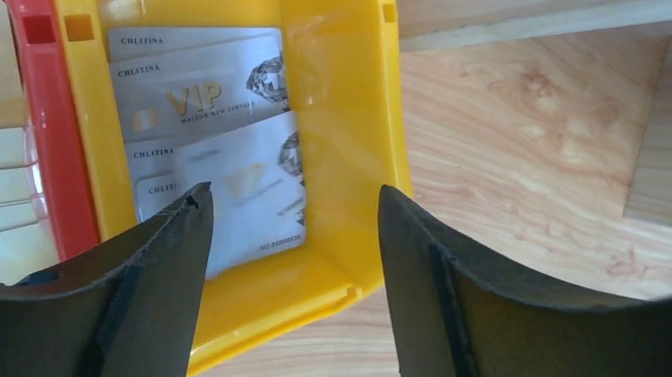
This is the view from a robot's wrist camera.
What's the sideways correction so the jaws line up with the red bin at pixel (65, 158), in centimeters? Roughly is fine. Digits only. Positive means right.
-6

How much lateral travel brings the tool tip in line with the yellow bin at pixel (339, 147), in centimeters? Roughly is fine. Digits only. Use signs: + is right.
2

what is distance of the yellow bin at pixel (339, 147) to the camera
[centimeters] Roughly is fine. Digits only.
21

